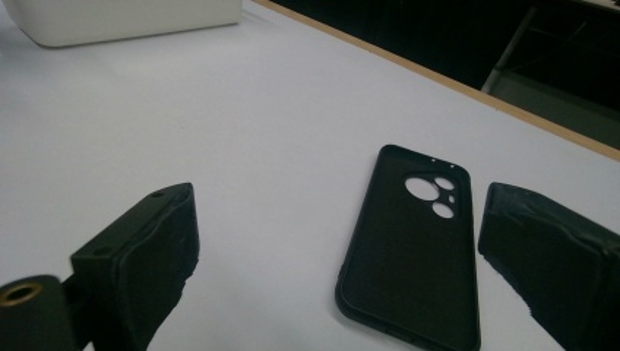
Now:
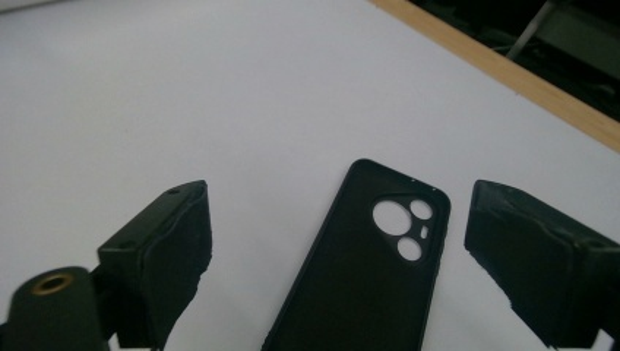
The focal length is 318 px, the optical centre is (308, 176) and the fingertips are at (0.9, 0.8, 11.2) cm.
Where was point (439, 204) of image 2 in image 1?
[459, 178]
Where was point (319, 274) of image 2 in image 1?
[372, 226]
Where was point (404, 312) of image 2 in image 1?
[452, 253]
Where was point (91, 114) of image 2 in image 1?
[150, 115]
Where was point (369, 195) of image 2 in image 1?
[399, 172]
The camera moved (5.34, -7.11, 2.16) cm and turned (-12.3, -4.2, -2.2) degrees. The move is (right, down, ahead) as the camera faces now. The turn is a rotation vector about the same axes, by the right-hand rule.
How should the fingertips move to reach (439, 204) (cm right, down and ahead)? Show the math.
In image 1: (459, 178)
Lens distortion: small
With the camera's turn undone = (459, 178) rotated by (12.3, 4.2, 2.2) degrees = (493, 114)
Disparity in y = 114 - 204 = -90 px
Pixels from centre = 114 - 176 = -62 px
Depth = (focal length * move down - pixels from centre * move ahead) / disparity = (318 * (-7.11) - (-62) * 2.16) / (-90) = (-2260.98 - (-133.92)) / (-90) = -2127.06 / (-90) = 23.6 cm
Right of the camera = (x - centre x) * depth / focal length = (439 - 308) * 23.6 / 318 = 9.7 cm
Down from the camera = (y - centre y) * depth / focal length = (204 - 176) * 23.6 / 318 = 2.1 cm
From the fingertips = (right, down, depth) - fingertips = (9.7, 2.1, 23.6) - (0.9, 0.8, 11.2) = (8.8, 1.3, 12.4) cm
Would closing now pinch that exact spot? no
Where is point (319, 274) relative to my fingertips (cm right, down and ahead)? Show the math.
In image 1: (372, 226)
Lens distortion: small
With the camera's turn undone = (372, 226) rotated by (12.3, 4.2, 2.2) degrees = (395, 160)
Disparity in y = 160 - 274 = -114 px
Pixels from centre = 160 - 176 = -16 px
Depth = (focal length * move down - pixels from centre * move ahead) / disparity = (318 * (-7.11) - (-16) * 2.16) / (-114) = (-2260.98 - (-34.56)) / (-114) = -2226.42 / (-114) = 19.5 cm
Right of the camera = (x - centre x) * depth / focal length = (319 - 308) * 19.5 / 318 = 0.7 cm
Down from the camera = (y - centre y) * depth / focal length = (274 - 176) * 19.5 / 318 = 6.0 cm
From the fingertips = (right, down, depth) - fingertips = (0.7, 6.0, 19.5) - (0.9, 0.8, 11.2) = (-0.2, 5.2, 8.3) cm
Would closing now pinch that exact spot? no
